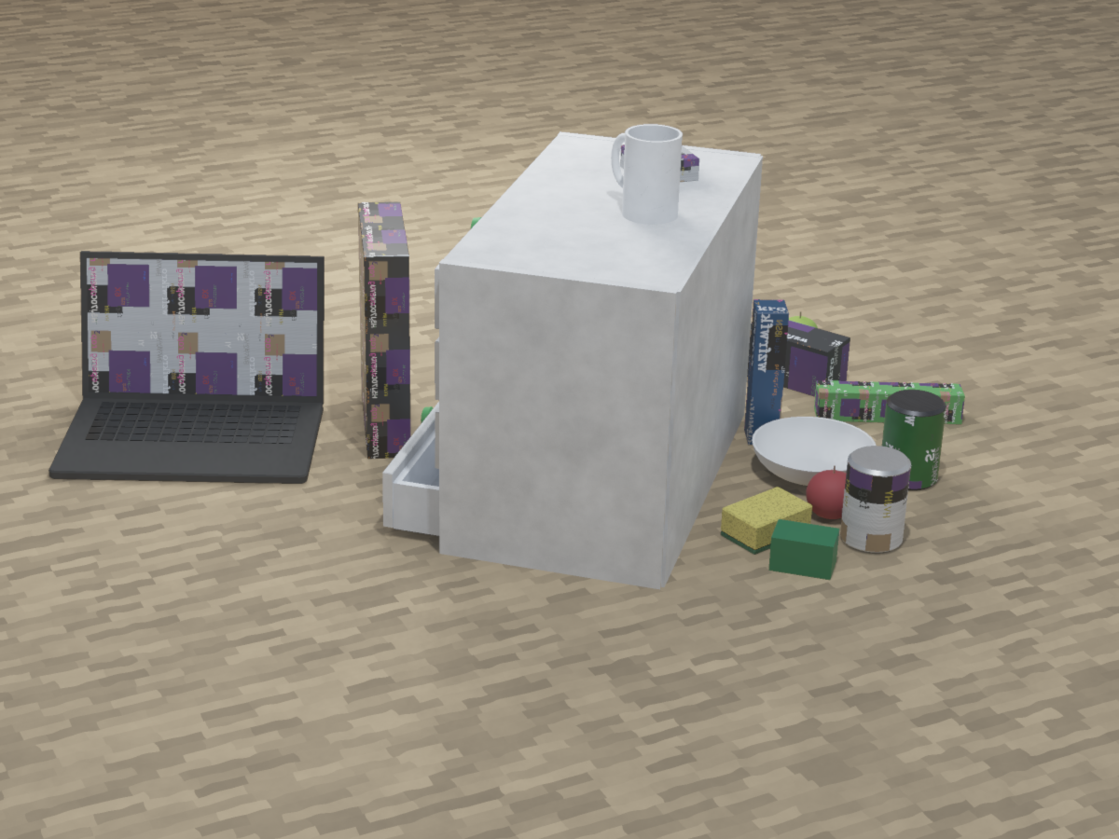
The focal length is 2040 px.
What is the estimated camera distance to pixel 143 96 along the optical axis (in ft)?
13.033

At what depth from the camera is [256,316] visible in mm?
2699

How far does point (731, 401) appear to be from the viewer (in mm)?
2621

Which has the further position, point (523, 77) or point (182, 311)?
point (523, 77)

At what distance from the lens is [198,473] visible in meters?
2.530

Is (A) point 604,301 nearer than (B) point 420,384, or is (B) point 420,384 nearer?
(A) point 604,301

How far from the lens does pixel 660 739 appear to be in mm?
2058

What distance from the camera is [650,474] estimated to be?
226.7cm

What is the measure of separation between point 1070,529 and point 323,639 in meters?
0.923

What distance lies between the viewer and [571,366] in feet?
7.340

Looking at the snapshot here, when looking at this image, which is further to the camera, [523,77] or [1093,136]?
[523,77]

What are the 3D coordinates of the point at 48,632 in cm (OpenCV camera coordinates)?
(-55.5, 23.1, 221.2)

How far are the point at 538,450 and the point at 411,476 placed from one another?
0.207 meters

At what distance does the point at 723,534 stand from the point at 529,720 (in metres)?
0.454

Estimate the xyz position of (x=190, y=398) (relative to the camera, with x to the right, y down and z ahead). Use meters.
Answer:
(-0.492, -0.028, 2.717)

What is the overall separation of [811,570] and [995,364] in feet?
2.293

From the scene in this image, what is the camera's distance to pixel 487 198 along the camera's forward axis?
3.496 meters

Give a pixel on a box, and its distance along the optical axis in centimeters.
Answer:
(873, 399), 271.9 centimeters
